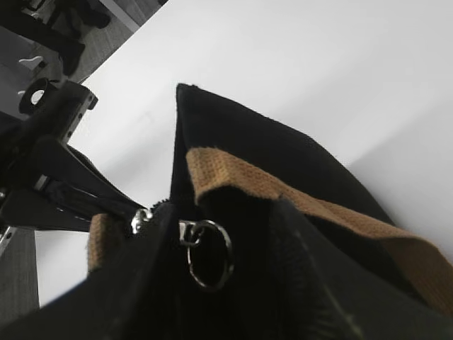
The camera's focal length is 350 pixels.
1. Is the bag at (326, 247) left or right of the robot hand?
Right.
